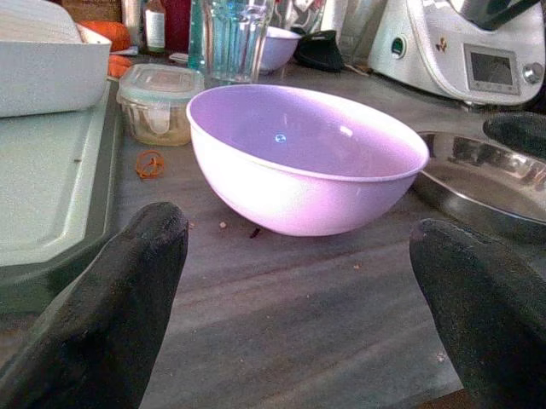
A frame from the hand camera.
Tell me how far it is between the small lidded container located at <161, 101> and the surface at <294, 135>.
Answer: Estimated: 4.0 in.
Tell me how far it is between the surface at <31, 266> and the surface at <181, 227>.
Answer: Estimated: 3.3 in.
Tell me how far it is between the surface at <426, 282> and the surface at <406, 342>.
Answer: Estimated: 3.4 in.
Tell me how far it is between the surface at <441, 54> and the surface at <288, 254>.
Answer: Estimated: 20.9 in.
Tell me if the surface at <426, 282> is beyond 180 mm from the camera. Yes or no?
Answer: No
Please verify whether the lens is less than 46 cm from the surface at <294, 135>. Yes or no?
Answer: Yes
